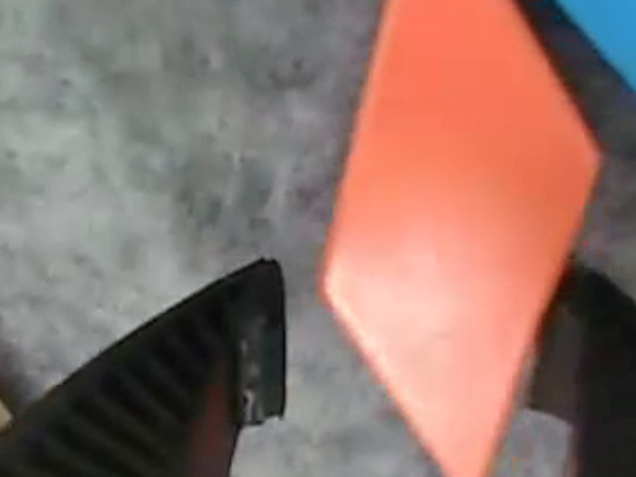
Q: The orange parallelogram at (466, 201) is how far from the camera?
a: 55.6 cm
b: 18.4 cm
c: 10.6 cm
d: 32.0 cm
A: c: 10.6 cm
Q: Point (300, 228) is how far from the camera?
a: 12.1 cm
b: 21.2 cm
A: a: 12.1 cm
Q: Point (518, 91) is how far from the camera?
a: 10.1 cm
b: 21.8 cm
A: a: 10.1 cm
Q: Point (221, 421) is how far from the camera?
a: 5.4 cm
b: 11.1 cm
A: b: 11.1 cm
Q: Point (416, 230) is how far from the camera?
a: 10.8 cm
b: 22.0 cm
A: a: 10.8 cm
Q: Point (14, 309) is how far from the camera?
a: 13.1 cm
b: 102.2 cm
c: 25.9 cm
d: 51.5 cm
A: a: 13.1 cm
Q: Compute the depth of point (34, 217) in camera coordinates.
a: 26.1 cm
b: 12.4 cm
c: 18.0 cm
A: b: 12.4 cm
